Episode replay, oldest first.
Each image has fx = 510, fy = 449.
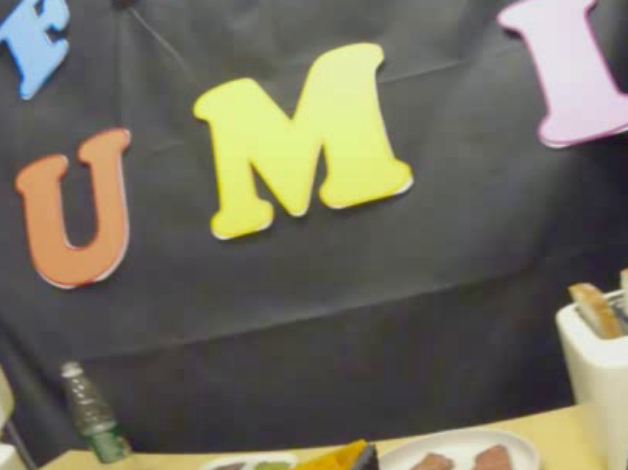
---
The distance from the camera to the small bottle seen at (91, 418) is 63.3 cm.
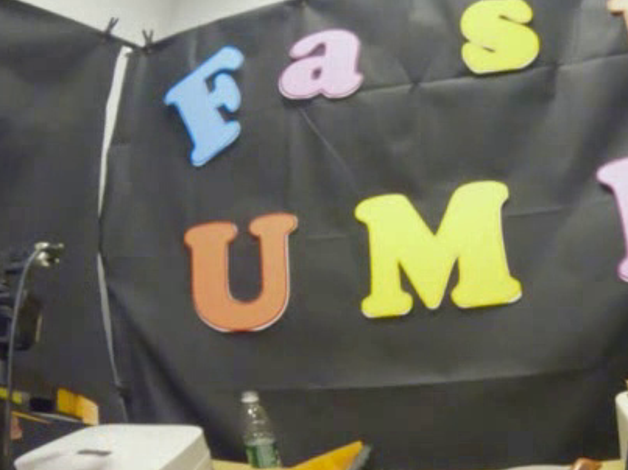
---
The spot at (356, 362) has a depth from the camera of 113.3 cm.
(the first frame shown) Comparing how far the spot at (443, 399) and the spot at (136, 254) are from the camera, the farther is the spot at (136, 254).
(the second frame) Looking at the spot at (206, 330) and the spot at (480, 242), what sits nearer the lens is the spot at (480, 242).
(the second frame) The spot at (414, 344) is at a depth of 108.2 cm.
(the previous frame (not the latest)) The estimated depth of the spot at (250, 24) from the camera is 88.9 cm.
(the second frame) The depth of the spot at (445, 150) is 114.1 cm.
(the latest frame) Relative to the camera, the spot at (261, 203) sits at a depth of 128.5 cm.
